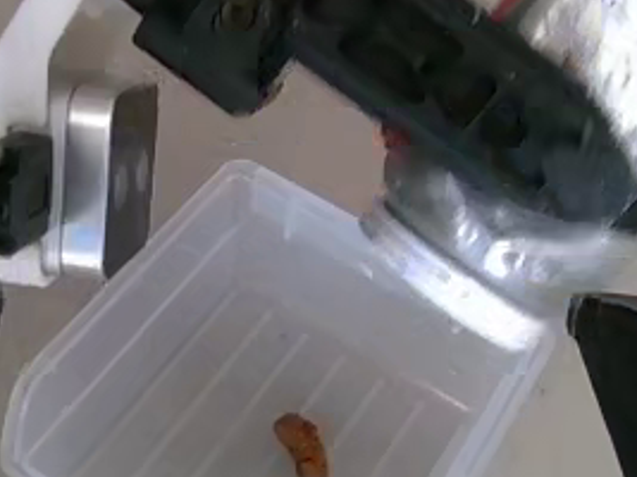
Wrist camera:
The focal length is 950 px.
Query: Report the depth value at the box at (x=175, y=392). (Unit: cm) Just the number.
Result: 27.2
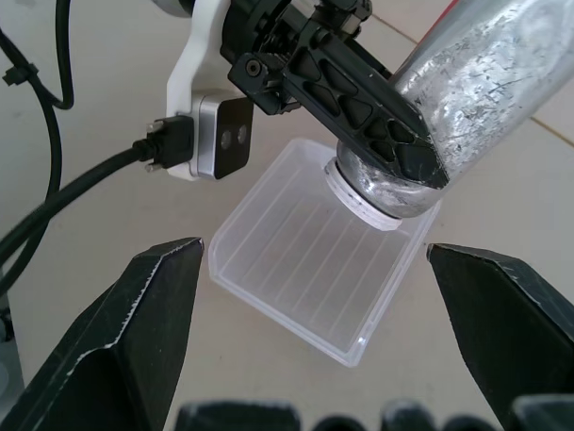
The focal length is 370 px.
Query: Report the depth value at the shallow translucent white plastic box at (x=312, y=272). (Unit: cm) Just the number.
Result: 24.2
